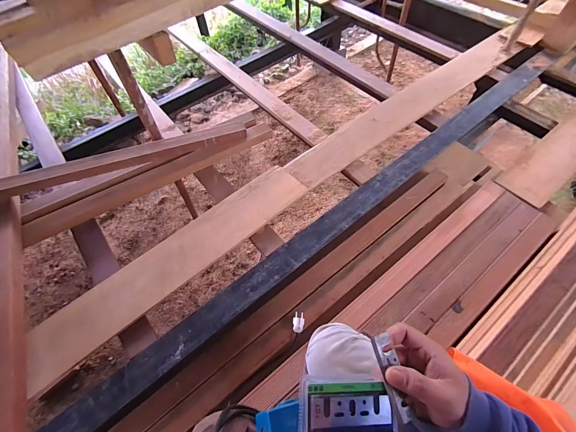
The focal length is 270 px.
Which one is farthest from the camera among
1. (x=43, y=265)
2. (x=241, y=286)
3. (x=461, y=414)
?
(x=43, y=265)

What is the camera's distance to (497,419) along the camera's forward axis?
27.1 centimetres

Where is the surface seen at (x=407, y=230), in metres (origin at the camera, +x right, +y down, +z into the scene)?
(0.457, 0.057, 1.040)

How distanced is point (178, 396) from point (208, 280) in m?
1.072

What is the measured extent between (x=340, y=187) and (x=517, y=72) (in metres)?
1.224

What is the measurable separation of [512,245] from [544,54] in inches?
52.10

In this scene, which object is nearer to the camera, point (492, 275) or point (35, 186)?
point (492, 275)

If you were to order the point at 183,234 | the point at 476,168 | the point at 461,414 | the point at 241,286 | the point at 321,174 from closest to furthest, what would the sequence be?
the point at 461,414, the point at 241,286, the point at 183,234, the point at 321,174, the point at 476,168

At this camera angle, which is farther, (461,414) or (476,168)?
(476,168)

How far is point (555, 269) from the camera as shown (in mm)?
822

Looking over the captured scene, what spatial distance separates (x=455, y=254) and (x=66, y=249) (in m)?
2.607

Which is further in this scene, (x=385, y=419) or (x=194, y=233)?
(x=194, y=233)

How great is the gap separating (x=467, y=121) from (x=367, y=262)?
87.7cm

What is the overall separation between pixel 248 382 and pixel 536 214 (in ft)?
3.937

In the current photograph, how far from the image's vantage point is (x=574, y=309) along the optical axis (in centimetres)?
69.1

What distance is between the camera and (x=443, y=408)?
26.0 centimetres

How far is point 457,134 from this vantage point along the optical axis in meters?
1.222

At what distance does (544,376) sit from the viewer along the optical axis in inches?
23.16

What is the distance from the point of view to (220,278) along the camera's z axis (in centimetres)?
188.0

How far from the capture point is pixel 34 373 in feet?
2.466

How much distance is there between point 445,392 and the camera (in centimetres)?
26.2

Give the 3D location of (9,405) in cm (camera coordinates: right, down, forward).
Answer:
(-71.7, 48.7, 70.1)

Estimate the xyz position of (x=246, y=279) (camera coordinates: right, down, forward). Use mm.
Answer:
(-138, 213, 916)
